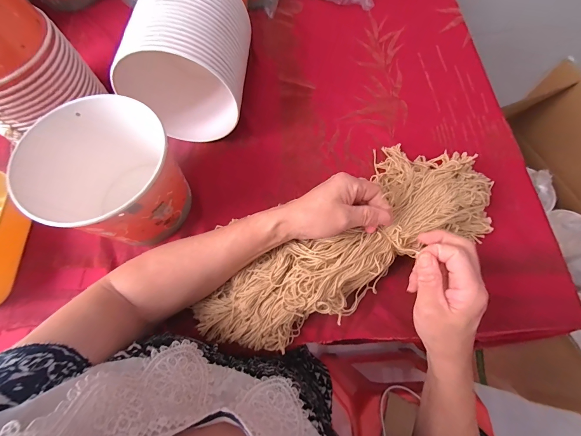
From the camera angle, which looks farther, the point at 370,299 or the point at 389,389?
the point at 389,389

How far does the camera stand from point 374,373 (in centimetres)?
127.6

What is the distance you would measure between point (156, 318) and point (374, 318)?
0.879ft

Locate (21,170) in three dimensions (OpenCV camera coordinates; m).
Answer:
(-0.315, -0.056, 0.322)

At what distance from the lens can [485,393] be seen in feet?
4.31

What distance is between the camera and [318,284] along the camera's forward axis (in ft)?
1.05

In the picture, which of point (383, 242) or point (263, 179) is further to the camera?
point (263, 179)

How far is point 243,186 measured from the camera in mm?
439

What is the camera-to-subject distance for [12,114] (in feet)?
1.25

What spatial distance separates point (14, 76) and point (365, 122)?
19.53 inches

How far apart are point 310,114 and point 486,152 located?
29.5 cm

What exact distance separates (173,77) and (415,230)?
40.1 centimetres

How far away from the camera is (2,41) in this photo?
33.3 cm

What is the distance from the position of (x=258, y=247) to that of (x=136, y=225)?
14.9 cm

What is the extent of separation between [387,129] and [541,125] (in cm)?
68.3

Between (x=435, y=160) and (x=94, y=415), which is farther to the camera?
(x=435, y=160)

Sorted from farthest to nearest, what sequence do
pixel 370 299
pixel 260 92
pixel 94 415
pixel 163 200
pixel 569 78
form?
pixel 569 78 → pixel 260 92 → pixel 370 299 → pixel 163 200 → pixel 94 415

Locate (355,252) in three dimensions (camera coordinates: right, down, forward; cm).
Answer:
(7.7, 4.0, 32.3)

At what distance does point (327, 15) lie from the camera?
57.7 centimetres

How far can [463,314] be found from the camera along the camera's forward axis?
0.844 ft

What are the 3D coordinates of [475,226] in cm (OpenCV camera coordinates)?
(25.8, 1.2, 38.3)

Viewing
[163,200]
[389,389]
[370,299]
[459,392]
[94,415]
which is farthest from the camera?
[389,389]

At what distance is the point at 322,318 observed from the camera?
0.36 m
